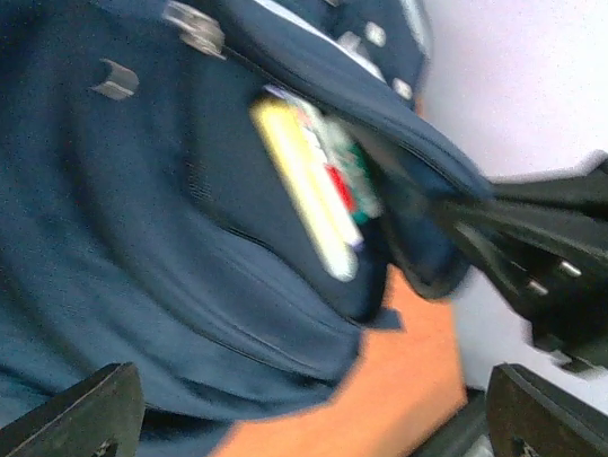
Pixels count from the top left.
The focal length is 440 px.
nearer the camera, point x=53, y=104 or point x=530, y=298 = point x=53, y=104
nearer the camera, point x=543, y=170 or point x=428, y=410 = point x=428, y=410
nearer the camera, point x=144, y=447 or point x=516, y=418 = point x=516, y=418
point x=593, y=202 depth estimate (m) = 0.199
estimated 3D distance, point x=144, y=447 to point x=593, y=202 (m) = 0.235
